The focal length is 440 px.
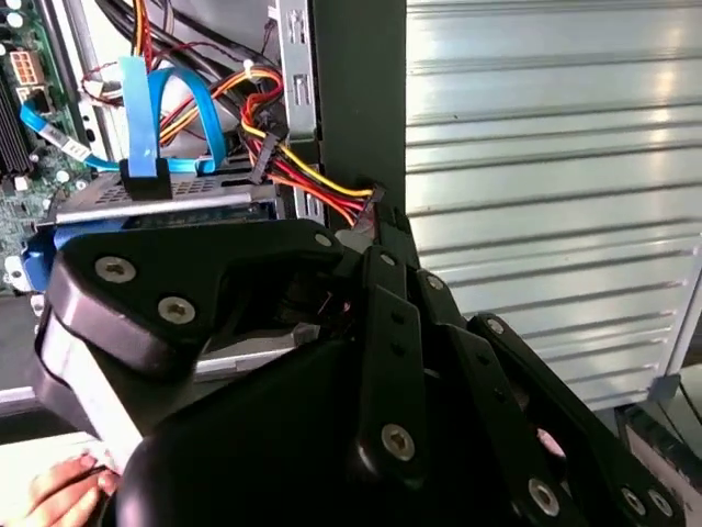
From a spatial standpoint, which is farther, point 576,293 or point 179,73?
point 576,293

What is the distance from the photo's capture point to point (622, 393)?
55.4 cm

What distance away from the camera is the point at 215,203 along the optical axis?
205 mm

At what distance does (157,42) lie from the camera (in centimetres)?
24.5

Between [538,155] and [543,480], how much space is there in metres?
0.373

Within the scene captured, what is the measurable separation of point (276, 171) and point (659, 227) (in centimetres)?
45.0

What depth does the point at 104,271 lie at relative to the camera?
0.236ft

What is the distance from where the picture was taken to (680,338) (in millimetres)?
530

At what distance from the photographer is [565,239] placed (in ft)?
1.432

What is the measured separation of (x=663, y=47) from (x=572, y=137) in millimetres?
101

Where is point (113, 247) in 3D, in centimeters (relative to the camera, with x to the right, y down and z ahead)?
(-4.3, -0.3, 7.8)

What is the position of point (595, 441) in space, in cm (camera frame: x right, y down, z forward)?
(5.3, 3.9, 9.2)

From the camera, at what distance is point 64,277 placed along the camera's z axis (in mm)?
69

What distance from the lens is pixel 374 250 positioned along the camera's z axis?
0.129 m

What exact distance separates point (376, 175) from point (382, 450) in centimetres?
13.9

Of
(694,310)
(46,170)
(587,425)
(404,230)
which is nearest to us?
(587,425)

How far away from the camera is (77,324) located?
0.226ft

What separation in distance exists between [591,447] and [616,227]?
424 mm

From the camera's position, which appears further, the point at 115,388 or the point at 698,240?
the point at 698,240

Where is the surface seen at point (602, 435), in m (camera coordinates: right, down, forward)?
(0.056, 0.039, 0.096)

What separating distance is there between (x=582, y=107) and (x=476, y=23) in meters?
0.126

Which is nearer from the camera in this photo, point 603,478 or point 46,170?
point 603,478

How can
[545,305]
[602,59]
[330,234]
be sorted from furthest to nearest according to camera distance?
[545,305]
[602,59]
[330,234]
